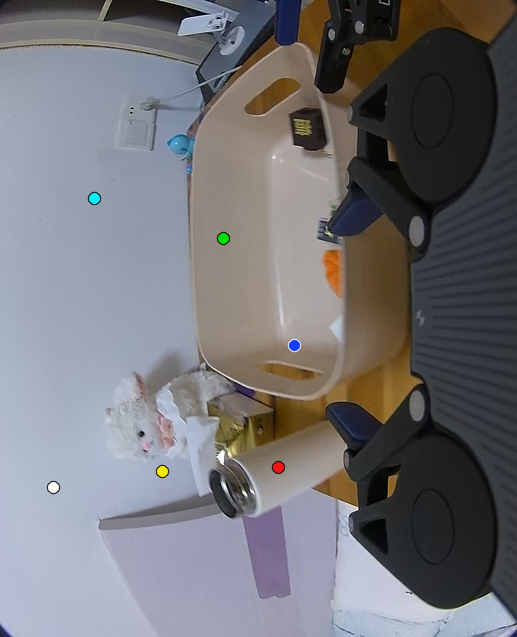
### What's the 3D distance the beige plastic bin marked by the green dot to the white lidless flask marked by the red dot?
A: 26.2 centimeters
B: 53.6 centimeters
A: 26.2 centimeters

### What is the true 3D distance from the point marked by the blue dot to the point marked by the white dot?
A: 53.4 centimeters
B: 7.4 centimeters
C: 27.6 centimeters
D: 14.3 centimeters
A: 53.4 centimeters

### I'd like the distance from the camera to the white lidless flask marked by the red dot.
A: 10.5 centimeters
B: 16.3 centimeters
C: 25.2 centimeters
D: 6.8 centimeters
C: 25.2 centimeters

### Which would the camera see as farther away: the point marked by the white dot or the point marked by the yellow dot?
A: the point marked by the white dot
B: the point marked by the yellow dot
B: the point marked by the yellow dot

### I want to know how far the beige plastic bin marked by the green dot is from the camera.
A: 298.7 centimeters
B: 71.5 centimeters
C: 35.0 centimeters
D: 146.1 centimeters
C: 35.0 centimeters

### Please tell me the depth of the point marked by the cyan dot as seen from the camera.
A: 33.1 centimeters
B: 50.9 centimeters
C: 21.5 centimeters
B: 50.9 centimeters

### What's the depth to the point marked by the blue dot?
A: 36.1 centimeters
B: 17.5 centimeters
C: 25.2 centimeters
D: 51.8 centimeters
A: 36.1 centimeters

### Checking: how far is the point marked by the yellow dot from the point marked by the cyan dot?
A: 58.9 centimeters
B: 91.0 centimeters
A: 58.9 centimeters

